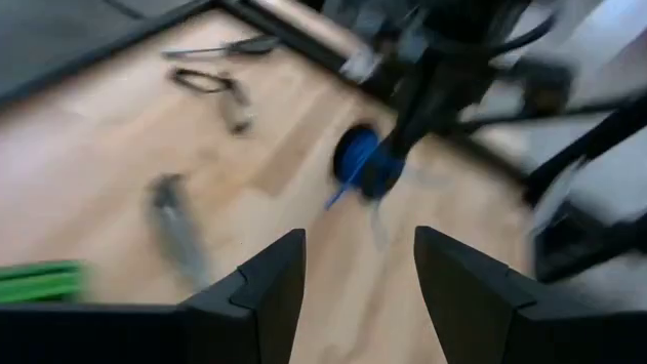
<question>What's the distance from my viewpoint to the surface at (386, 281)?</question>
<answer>0.436 m.</answer>
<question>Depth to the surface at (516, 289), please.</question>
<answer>0.064 m.</answer>
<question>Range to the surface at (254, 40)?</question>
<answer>0.620 m.</answer>
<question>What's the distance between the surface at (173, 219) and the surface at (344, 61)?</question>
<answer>0.474 m.</answer>
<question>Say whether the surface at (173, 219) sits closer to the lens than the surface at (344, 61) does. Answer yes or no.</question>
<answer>Yes.</answer>
